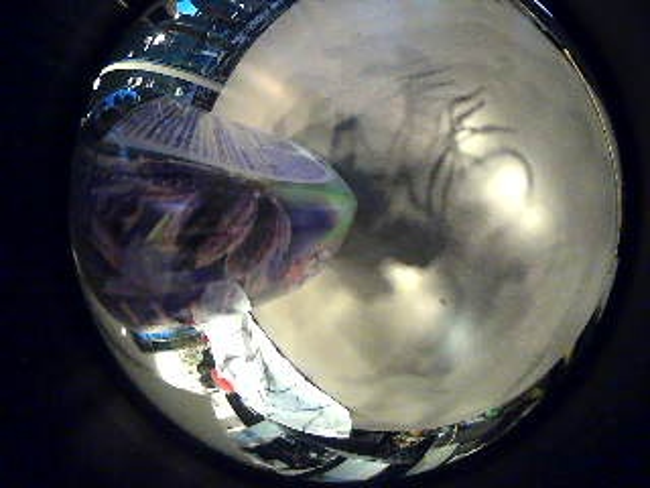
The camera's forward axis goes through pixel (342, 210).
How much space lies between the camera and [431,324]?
0.068 metres

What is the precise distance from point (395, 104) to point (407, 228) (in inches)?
3.12

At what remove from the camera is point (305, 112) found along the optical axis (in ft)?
0.413

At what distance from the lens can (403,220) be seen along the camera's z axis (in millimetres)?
82

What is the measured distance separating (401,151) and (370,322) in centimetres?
11.2

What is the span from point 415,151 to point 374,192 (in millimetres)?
34

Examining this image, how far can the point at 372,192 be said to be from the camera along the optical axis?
0.301ft

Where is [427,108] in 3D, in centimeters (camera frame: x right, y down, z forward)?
(5.0, -5.8, 7.7)

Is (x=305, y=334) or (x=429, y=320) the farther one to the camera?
(x=305, y=334)

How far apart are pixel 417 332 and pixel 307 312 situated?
0.089 metres

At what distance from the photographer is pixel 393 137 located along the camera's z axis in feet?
0.286

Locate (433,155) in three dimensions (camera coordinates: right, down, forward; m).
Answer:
(0.049, -0.027, 0.076)

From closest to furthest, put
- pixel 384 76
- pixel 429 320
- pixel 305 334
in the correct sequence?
pixel 429 320 → pixel 384 76 → pixel 305 334

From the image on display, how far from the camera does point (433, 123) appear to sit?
7.6 cm

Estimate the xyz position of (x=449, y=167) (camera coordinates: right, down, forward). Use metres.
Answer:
(0.056, -0.019, 0.071)

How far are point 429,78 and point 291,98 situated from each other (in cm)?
13.5

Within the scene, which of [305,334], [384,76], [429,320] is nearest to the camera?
[429,320]

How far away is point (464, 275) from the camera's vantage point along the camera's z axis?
2.48 inches

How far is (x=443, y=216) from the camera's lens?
7.2 centimetres

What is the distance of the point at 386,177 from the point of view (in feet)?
0.289

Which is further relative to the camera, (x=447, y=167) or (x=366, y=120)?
(x=366, y=120)

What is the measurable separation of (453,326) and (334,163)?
0.432 feet

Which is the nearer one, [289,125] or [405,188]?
[405,188]
